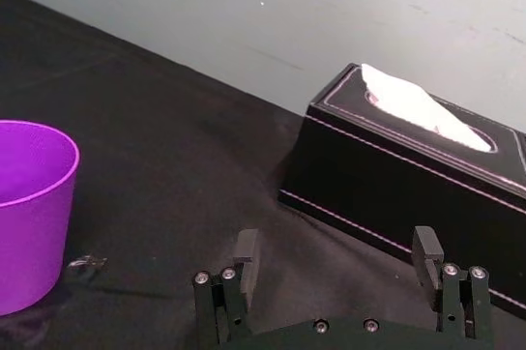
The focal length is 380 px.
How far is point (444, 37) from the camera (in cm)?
61.0
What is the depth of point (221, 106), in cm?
42.4
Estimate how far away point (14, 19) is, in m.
0.46
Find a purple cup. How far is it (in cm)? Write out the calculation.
Position in the image: (39, 157)
Edges: (39, 124), (39, 299)
Span in the image = 299 - 124 = 175 px
Real span ≈ 9.1 cm
Depth = focal length · real span / span in the image = 380 · 9.1 / 175 = 19.8 cm
